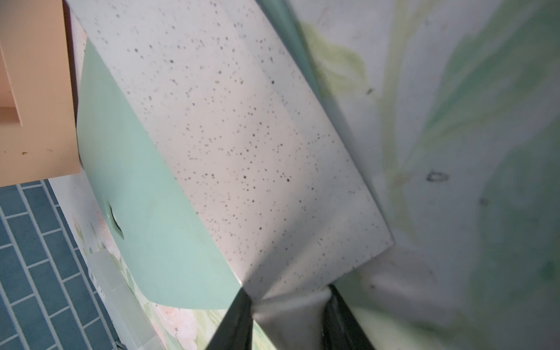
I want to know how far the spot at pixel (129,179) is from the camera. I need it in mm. Around 196 millimetres.
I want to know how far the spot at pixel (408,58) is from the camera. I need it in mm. Around 62 millimetres.
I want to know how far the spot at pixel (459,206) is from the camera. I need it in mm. Around 64 millimetres.
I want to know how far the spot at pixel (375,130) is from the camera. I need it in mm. Around 72 millimetres.
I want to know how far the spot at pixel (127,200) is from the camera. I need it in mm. Around 215 millimetres.
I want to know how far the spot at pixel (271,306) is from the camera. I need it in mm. Around 79 millimetres.
